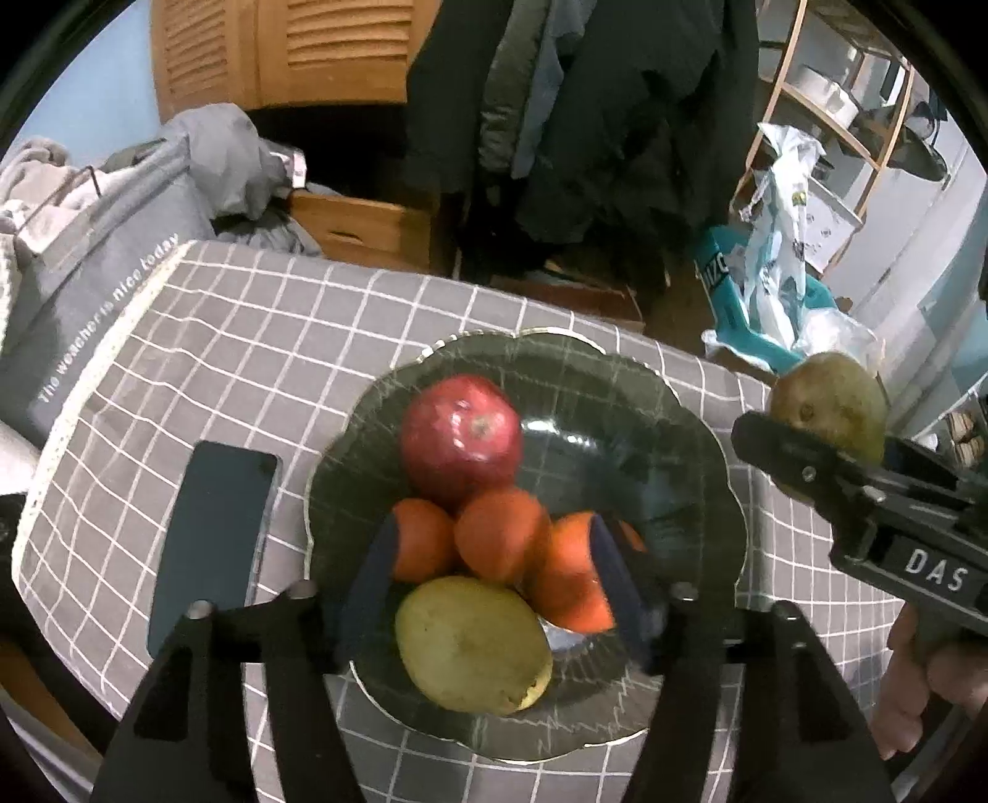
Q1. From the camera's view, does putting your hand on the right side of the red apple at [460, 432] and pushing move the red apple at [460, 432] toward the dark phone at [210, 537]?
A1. Yes

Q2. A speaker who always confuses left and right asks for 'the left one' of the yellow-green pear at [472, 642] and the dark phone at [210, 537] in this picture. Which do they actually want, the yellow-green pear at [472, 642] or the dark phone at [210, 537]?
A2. The yellow-green pear

